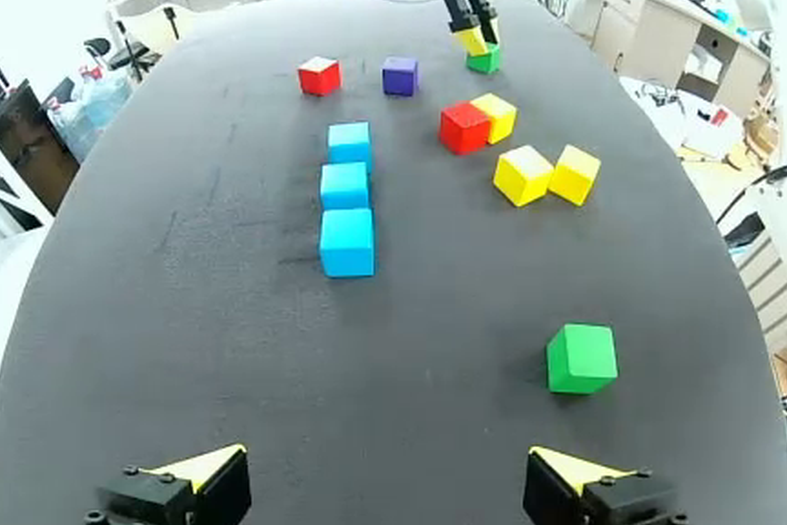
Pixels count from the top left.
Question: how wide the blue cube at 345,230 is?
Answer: Just about 3.1 centimeters.

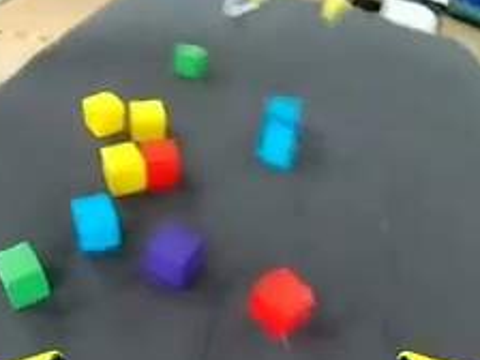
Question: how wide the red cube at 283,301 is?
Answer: Just about 4.2 centimeters.

